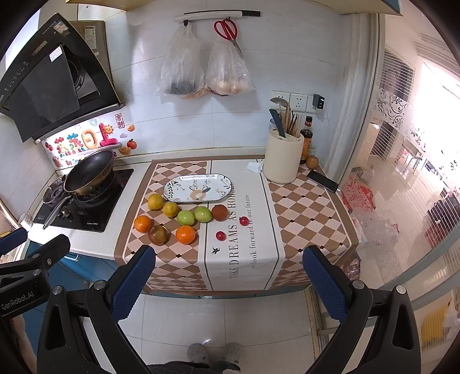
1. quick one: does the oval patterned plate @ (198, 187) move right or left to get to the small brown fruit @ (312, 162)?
right
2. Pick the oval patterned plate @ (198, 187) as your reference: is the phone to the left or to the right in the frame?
right
